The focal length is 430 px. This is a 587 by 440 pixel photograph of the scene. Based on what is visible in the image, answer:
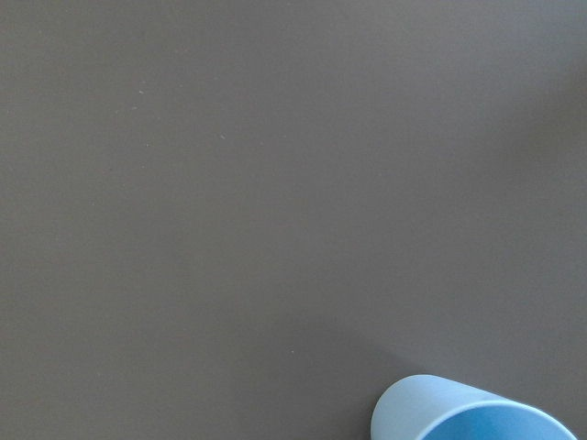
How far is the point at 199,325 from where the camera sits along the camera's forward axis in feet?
0.760

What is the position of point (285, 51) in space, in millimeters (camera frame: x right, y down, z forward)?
(-5, -101, 251)

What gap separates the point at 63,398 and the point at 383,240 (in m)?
0.192

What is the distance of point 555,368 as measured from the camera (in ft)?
0.770

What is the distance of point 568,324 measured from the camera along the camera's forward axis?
238mm

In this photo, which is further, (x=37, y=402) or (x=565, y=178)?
(x=565, y=178)

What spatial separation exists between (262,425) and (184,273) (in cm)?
9.1

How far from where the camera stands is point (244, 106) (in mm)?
246

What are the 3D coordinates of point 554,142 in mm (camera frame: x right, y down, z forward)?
(153, -47, 250)

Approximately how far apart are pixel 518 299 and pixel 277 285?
0.443ft

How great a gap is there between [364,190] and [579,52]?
0.518ft

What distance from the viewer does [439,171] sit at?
0.246m

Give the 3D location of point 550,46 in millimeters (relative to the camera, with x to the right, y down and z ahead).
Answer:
(155, -107, 257)

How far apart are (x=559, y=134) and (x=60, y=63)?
294 mm

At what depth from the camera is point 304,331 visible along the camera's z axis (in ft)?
0.764

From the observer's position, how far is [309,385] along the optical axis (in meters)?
0.230

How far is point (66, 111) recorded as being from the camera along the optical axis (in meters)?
0.243

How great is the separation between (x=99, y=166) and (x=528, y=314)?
0.834 ft

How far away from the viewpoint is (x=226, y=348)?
0.231 m
